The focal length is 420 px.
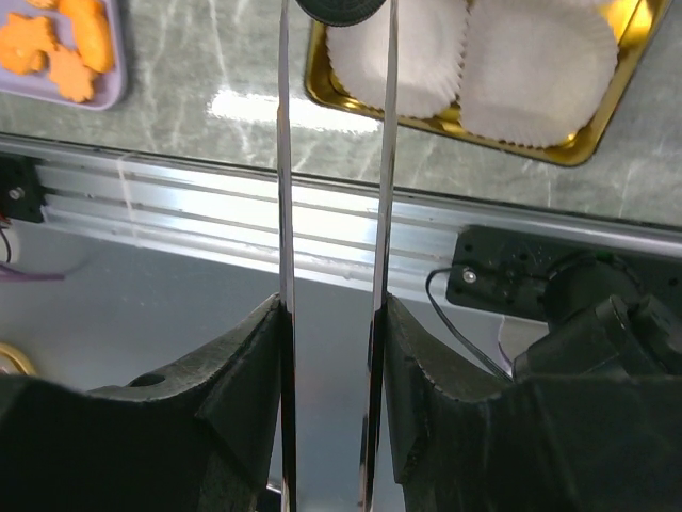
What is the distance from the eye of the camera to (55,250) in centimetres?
45.5

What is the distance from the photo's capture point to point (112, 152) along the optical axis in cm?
37.8

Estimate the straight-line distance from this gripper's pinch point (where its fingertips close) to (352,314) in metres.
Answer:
0.24

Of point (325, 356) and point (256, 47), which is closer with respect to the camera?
point (256, 47)

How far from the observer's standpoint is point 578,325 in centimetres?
21.4

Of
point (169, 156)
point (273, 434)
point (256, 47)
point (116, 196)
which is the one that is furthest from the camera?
point (116, 196)

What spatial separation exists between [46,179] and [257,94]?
0.840ft

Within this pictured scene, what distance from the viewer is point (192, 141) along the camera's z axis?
34.9 centimetres

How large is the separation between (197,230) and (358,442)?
28.9 centimetres

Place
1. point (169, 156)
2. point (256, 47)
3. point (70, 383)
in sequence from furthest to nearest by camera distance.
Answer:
1. point (70, 383)
2. point (169, 156)
3. point (256, 47)

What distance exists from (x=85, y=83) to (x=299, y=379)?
0.33 m

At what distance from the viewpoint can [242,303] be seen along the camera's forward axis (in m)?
0.42

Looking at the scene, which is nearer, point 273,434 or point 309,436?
point 273,434

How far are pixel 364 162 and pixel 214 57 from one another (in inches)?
5.38

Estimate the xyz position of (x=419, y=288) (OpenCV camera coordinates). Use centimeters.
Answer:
(6.0, 3.0, 35.7)

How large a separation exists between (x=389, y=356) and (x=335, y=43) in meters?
0.22

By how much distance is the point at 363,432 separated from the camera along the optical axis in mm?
459

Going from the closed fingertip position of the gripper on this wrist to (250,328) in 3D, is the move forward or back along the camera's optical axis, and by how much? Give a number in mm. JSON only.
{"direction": "back", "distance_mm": 38}

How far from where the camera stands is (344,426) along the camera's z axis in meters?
0.46

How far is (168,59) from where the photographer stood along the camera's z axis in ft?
1.05

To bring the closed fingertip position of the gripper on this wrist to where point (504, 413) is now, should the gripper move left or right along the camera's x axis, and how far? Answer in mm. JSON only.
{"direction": "right", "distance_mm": 20}

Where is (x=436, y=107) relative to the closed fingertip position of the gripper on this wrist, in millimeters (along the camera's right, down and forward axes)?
(62, -113, 121)

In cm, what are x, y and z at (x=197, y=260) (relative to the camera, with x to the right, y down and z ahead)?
(-14.8, 0.7, 40.8)

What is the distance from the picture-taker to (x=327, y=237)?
35.8cm

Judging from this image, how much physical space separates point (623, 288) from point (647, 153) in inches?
3.47

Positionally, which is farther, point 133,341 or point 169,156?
point 133,341

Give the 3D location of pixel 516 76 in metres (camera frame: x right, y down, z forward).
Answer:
(0.106, -0.112, 0.263)
